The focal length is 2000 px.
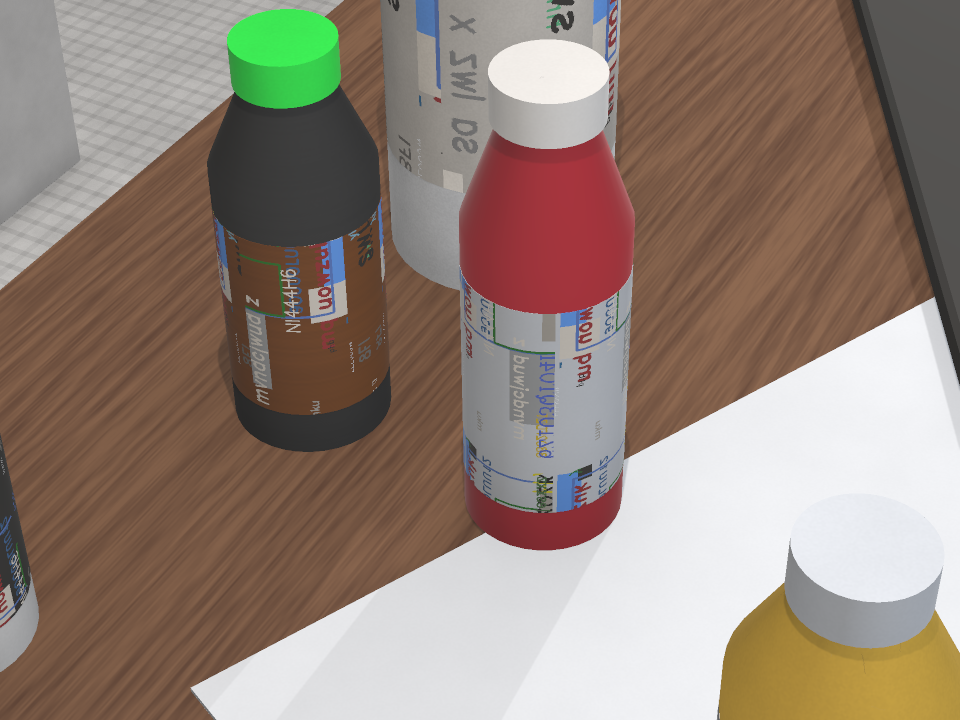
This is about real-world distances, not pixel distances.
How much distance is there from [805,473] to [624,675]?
0.10 metres

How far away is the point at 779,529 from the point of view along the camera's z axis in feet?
1.89

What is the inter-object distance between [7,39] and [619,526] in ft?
4.88

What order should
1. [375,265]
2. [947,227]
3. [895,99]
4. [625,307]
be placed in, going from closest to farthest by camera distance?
[625,307] < [375,265] < [947,227] < [895,99]

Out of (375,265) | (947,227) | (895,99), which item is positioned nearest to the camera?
(375,265)

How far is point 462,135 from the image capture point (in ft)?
2.05

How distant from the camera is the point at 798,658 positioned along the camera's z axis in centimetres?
39.9

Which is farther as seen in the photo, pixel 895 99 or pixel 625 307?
pixel 895 99

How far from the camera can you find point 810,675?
0.40 meters

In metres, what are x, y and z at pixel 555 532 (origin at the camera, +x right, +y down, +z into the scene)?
(0.021, 0.049, 0.565)

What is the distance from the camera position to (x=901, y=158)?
2.313 ft

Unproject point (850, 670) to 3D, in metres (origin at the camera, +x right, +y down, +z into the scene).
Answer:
(0.073, 0.061, 0.394)

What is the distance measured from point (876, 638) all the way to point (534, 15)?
266 mm

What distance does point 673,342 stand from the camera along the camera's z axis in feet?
2.11

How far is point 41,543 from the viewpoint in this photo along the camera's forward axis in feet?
1.89

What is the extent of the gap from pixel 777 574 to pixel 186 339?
0.21 m

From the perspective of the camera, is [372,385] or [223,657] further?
[372,385]

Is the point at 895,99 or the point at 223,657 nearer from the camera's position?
the point at 223,657

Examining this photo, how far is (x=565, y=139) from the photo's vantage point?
490 mm

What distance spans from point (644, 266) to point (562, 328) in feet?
0.53

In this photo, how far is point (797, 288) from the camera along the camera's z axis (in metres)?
0.66

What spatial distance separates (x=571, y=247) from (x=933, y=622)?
14.6cm

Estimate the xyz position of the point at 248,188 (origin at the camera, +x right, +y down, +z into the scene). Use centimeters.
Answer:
(-6.3, -4.7, 54.7)
